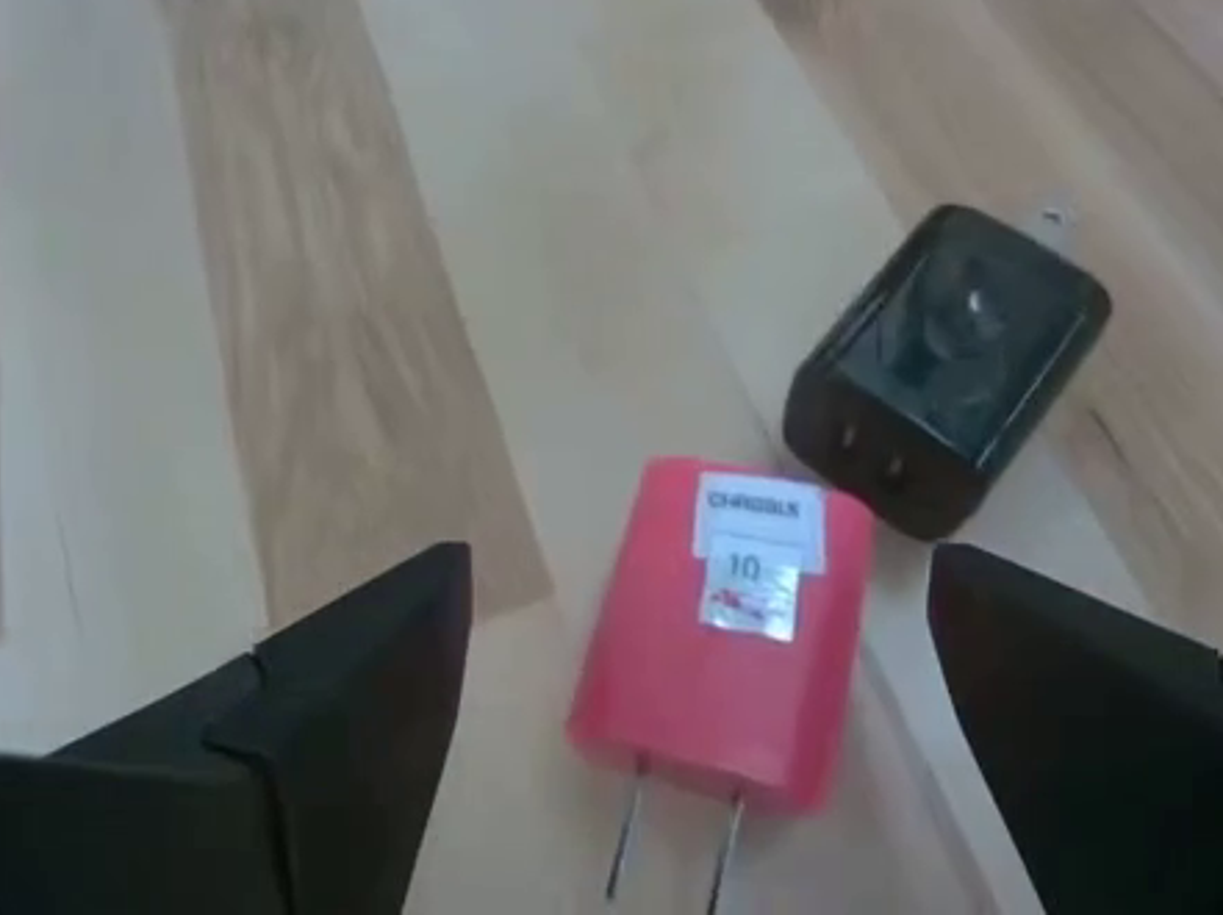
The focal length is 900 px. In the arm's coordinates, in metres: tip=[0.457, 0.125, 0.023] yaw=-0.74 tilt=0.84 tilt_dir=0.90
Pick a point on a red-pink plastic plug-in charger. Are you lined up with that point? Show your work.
Red-pink plastic plug-in charger: at (711, 702)
Where the gripper would land if lowered vertically: (706, 585)
Offset right in the image: about -0.001 m
Offset up in the image: about -0.014 m
Image right, in the arm's axes = (cos(yaw), sin(yaw)) = (cos(-0.74), sin(-0.74)) = (0.738, -0.674)
Image up, in the arm's axes = (-sin(yaw), cos(yaw)) = (0.674, 0.738)
Move = offset right * image right + offset up * image up = -0.001 * (0.738, -0.674) + (-0.014) * (0.674, 0.738) = (-0.010, -0.010) m
Goal = tip + move = (0.457, 0.125) + (-0.010, -0.010) = (0.447, 0.115) m
Distance to move = sqrt((-0.010)^2 + (-0.010)^2) = 0.014 m
Lined up (within 0.02 m)? 0.014 < 0.02, so yes
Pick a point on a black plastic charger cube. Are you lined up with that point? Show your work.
Black plastic charger cube: at (933, 375)
Where the gripper would land if lowered vertically: (706, 585)
Offset right in the image: about 0.032 m
Offset up in the image: about 0.030 m
Image right, in the arm's axes = (cos(yaw), sin(yaw)) = (cos(-0.74), sin(-0.74)) = (0.738, -0.674)
Image up, in the arm's axes = (-sin(yaw), cos(yaw)) = (0.674, 0.738)
Move = offset right * image right + offset up * image up = 0.032 * (0.738, -0.674) + 0.030 * (0.674, 0.738) = (0.044, 0.001) m
Goal = tip + move = (0.457, 0.125) + (0.044, 0.001) = (0.501, 0.126) m
Distance to move = sqrt(0.044^2 + 0.001^2) = 0.044 m
Lined up (within 0.02 m)? 0.044 >= 0.02, so no
